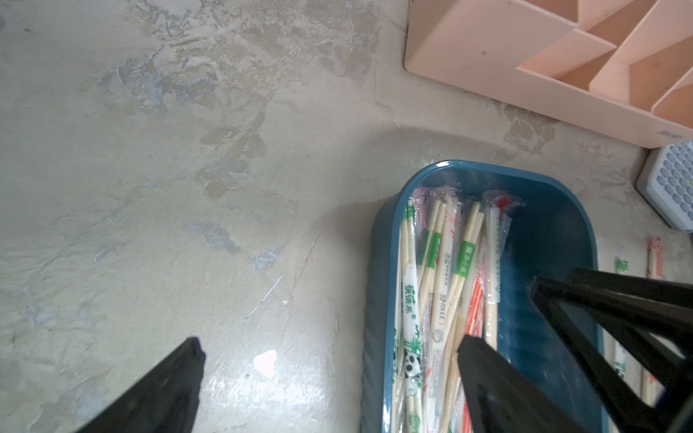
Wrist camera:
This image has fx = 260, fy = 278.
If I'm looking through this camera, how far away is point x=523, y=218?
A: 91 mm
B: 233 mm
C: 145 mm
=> B
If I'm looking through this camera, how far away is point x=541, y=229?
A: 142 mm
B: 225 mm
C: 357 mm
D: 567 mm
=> B
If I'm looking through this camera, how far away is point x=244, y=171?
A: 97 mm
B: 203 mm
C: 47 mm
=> B
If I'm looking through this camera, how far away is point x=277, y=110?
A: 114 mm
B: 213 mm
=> B
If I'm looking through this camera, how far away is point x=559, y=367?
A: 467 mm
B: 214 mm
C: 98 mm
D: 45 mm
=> B
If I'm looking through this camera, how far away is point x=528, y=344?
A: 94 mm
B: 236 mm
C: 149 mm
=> B
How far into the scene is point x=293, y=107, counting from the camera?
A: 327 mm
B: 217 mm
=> B
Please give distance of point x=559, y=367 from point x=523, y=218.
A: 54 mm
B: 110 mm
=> B
